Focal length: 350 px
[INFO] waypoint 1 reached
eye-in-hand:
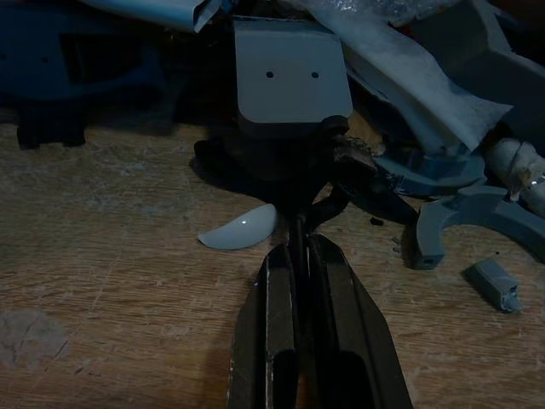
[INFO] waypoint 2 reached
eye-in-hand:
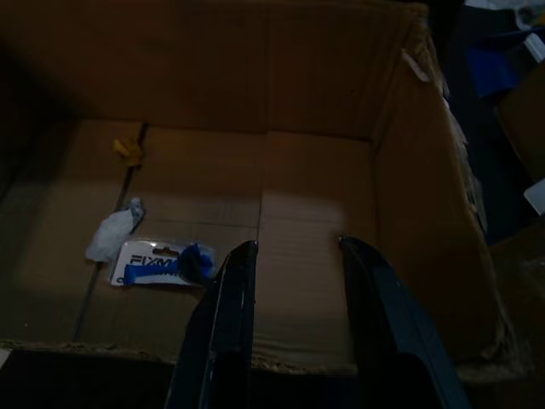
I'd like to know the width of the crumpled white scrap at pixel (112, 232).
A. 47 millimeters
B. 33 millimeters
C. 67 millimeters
B.
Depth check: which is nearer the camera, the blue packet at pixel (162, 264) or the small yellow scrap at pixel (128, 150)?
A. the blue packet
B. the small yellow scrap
A.
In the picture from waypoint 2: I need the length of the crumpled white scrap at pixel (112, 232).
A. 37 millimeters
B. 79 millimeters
B.
